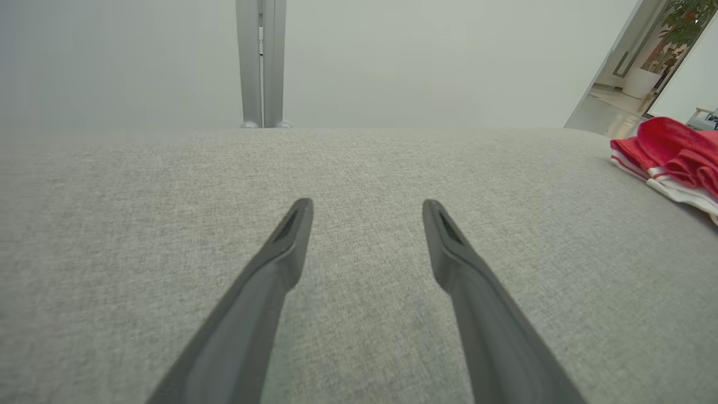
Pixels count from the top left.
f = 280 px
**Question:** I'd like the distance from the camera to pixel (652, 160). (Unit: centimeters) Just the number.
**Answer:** 29.2

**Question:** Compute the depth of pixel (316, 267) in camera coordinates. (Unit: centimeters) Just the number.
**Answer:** 12.5

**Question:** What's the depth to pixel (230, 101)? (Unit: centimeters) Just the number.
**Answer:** 50.1

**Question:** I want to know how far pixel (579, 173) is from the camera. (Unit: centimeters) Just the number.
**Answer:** 27.8

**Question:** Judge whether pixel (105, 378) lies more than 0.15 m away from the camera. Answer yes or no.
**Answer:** no

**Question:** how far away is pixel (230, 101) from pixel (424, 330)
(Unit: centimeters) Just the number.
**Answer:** 52.2

